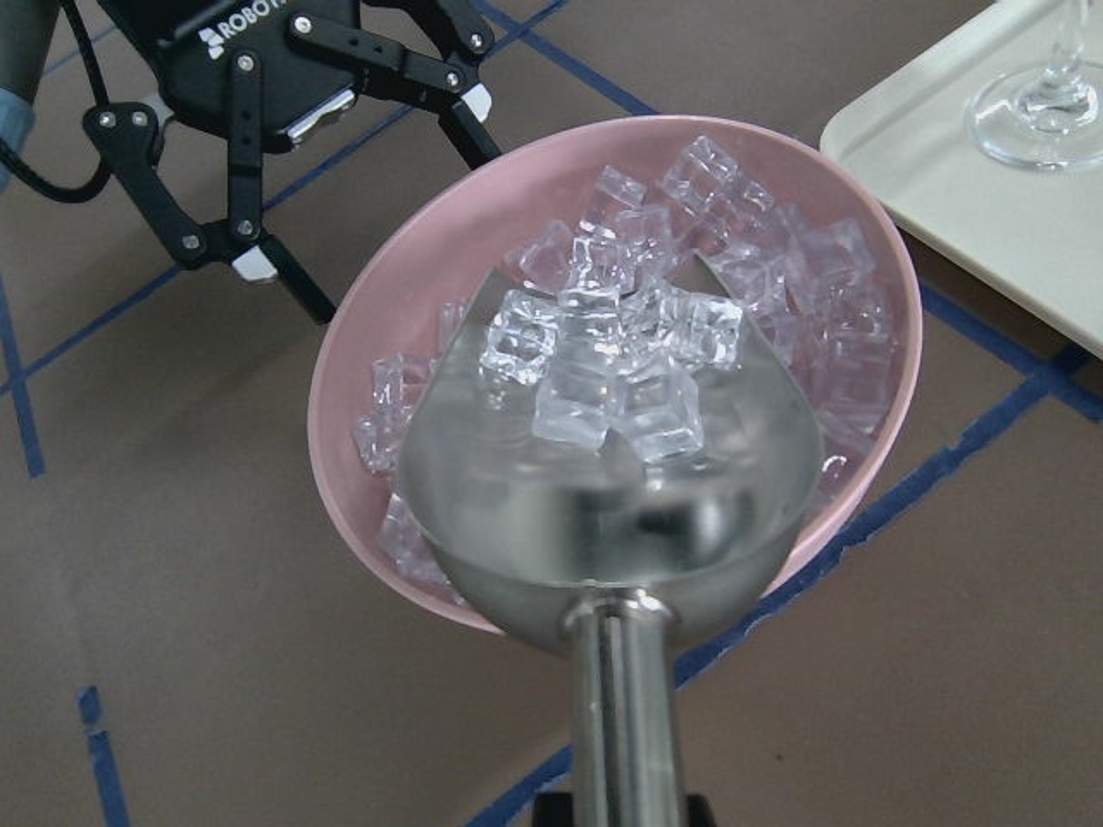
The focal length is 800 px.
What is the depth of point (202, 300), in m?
0.490
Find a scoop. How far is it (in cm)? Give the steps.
Pixel: (607, 559)
Edge pixels: (399, 470), (749, 606)
Size in the image = √((749 − 399)² + (606 − 470)²) = 375 px
Actual size ≈ 8.0 cm
Depth = focal length × actual size / size in the image = 800 × 8.0 / 375 = 17.1 cm
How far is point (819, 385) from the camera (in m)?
0.256
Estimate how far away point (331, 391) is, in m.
0.290
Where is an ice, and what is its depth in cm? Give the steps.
Pixel: (617, 193)
Edge pixels: (597, 235), (627, 175)
Size in the image = √((627 − 597)² + (235 − 175)²) = 67 px
Actual size ≈ 2.6 cm
Depth = focal length × actual size / size in the image = 800 × 2.6 / 67 = 31.0 cm
